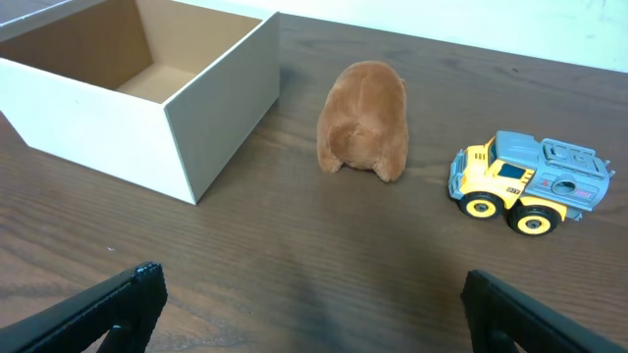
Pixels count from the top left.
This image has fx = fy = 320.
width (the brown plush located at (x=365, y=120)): 7.7cm
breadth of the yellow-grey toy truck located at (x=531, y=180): 7.6cm
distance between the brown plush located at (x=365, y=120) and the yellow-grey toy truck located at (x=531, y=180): 13.6cm
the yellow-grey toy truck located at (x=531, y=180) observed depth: 24.3cm
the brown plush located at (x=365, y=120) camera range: 26.6cm
